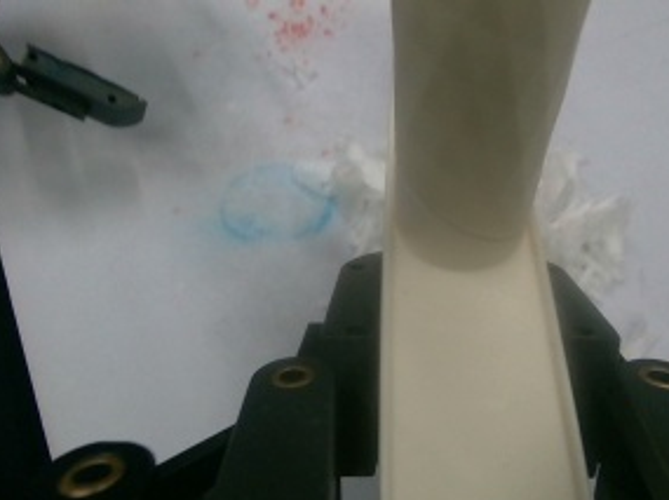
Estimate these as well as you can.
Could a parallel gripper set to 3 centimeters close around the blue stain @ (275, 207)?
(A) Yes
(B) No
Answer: B
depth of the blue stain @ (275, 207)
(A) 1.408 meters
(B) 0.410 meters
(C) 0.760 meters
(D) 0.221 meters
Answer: D
